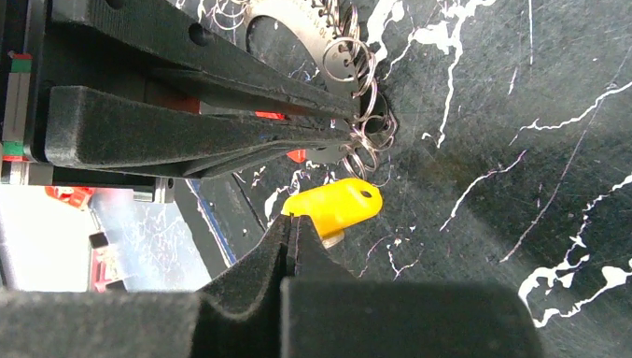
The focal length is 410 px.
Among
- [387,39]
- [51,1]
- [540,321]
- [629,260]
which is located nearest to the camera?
[51,1]

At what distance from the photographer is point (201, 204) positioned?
15.21 inches

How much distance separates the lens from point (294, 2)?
228 millimetres

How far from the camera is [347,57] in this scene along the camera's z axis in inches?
8.09

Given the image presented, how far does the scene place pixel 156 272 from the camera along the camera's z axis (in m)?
0.557

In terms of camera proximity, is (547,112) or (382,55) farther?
(382,55)

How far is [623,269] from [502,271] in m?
0.042

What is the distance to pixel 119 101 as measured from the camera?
11.8 cm

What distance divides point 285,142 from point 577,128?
0.107 metres

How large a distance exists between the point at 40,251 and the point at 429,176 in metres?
1.869

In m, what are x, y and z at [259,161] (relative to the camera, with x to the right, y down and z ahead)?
(-0.028, -0.009, 0.199)

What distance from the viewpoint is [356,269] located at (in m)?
0.238

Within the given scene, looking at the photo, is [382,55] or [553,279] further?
[382,55]

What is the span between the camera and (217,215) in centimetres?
37.3

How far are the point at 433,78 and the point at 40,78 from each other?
5.68 inches

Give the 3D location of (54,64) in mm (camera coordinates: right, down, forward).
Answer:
(-73, -32, 112)

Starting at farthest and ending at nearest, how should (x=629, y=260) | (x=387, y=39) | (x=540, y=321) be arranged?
(x=387, y=39) > (x=540, y=321) > (x=629, y=260)

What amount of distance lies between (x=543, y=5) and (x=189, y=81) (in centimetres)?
12.7

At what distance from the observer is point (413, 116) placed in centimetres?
18.8

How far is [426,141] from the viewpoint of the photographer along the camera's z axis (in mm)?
186

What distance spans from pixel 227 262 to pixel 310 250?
11.07 inches

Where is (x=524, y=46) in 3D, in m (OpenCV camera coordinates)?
(0.076, -0.048, 0.146)

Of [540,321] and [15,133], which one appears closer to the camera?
[15,133]
